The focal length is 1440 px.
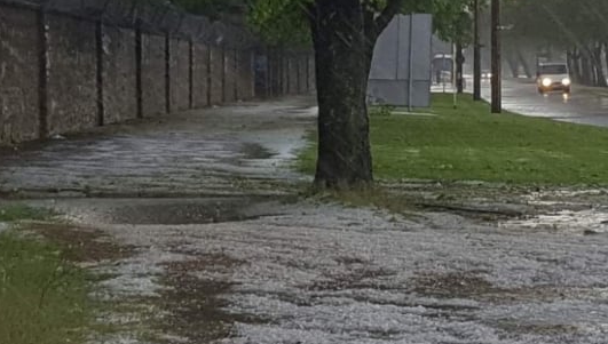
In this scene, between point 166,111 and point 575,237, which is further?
point 166,111

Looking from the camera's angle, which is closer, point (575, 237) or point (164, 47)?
point (575, 237)

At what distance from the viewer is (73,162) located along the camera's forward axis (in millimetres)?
22390

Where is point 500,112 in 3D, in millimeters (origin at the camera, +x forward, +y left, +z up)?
(47702, -6500, 1964)

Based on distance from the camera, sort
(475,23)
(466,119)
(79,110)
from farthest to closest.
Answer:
(475,23) > (466,119) > (79,110)

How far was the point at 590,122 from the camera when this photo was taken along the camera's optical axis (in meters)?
42.6

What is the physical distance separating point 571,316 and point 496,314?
479mm

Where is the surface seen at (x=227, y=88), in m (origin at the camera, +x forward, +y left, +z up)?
(57.74, 3.06, 3.33)

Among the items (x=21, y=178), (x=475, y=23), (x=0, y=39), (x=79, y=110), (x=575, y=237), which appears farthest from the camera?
(x=475, y=23)

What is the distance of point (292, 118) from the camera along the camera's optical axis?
41629 mm

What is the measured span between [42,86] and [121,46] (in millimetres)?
8033

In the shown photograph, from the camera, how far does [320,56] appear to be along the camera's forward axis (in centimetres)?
1605

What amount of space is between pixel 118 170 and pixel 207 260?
9.93 m

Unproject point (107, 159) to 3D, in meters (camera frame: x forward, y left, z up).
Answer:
(23.33, 3.17, 0.20)

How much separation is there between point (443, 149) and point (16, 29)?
833cm

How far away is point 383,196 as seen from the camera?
15.6 metres

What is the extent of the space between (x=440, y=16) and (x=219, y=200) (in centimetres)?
2961

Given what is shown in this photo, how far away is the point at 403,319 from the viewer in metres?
8.99

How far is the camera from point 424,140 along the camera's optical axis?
1173 inches

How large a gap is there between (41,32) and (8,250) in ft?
60.8

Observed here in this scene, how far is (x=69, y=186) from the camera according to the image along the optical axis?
58.8 feet

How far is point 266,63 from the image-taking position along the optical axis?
6978 cm

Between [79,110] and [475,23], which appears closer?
[79,110]
